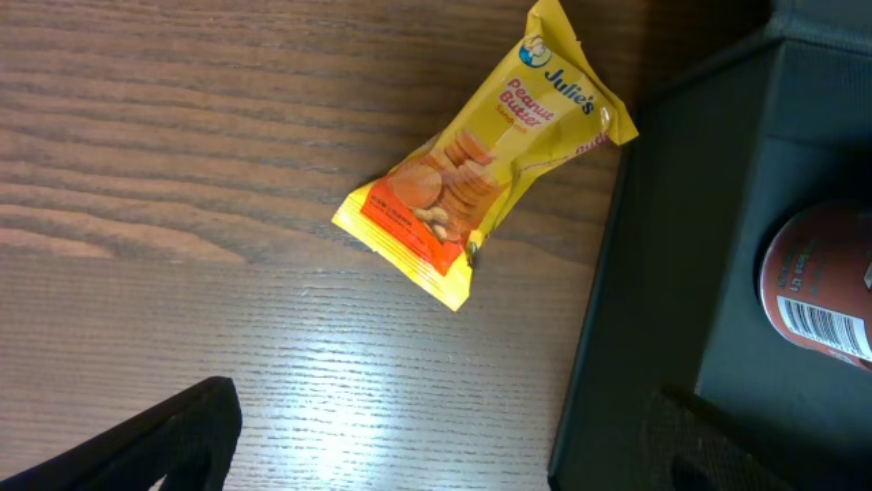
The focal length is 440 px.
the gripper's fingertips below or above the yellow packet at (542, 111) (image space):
below
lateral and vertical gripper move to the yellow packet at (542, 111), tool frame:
right 1.5 in, up 1.8 in
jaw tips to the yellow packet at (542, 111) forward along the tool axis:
3.9 in
